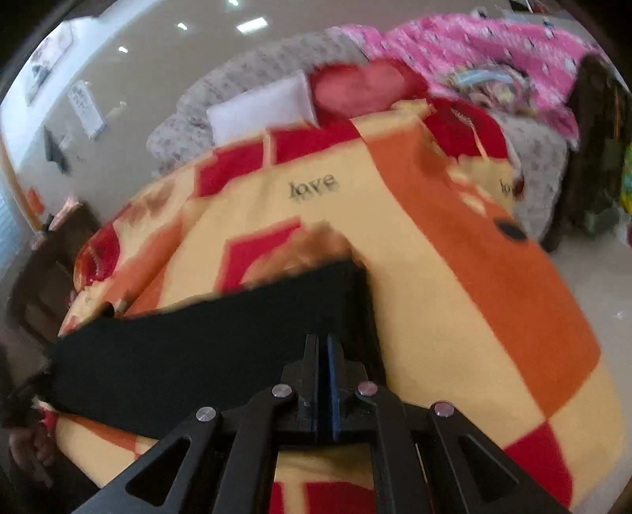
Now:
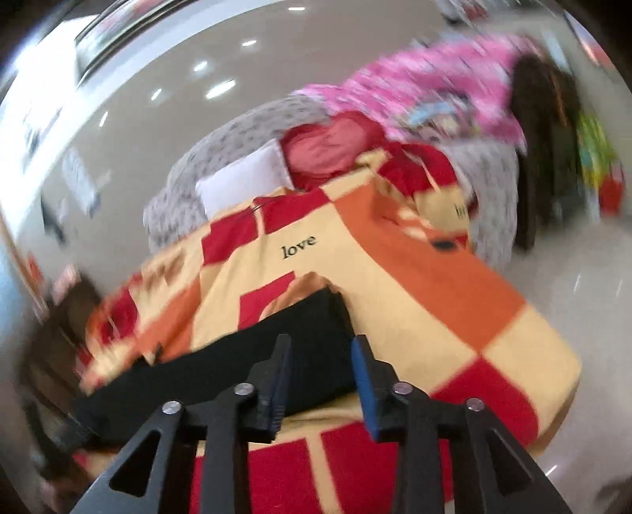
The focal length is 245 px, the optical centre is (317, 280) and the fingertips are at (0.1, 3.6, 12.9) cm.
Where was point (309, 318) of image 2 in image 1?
[322, 300]
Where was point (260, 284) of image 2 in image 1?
[254, 228]
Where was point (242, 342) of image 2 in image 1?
[228, 311]
